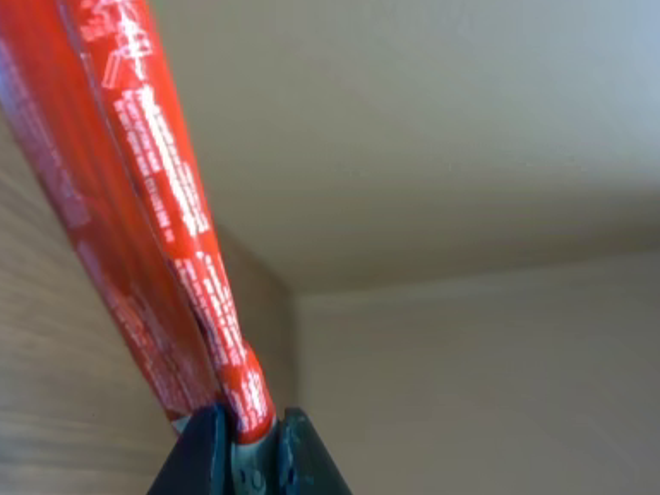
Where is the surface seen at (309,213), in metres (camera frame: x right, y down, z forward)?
(-0.022, -0.035, 0.558)

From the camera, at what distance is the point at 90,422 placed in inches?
13.11

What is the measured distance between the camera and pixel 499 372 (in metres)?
0.751

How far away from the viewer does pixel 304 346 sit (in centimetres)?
81.6

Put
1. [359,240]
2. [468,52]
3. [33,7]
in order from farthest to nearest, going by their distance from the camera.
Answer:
1. [359,240]
2. [468,52]
3. [33,7]

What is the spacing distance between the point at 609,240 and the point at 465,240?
6.66 inches

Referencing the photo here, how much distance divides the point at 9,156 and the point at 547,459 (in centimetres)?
67.6

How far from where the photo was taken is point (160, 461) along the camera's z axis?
409mm

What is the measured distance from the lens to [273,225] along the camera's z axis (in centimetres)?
57.6

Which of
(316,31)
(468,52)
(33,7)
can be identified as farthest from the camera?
(468,52)

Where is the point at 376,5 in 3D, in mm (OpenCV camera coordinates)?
(25, -138, 317)

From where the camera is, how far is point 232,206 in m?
0.533

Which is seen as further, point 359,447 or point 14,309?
point 359,447

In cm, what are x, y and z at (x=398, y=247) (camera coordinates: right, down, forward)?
(7.6, -0.1, 66.1)

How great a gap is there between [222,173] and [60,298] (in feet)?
0.647

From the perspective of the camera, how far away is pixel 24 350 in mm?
285

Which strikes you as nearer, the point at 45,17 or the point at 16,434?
the point at 45,17

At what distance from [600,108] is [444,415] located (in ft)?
1.480

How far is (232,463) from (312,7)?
28.4 centimetres

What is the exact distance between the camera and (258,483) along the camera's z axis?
3.38 inches

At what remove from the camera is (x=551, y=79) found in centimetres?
39.9

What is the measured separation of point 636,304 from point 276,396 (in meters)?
0.457

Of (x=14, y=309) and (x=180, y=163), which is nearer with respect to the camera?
(x=180, y=163)
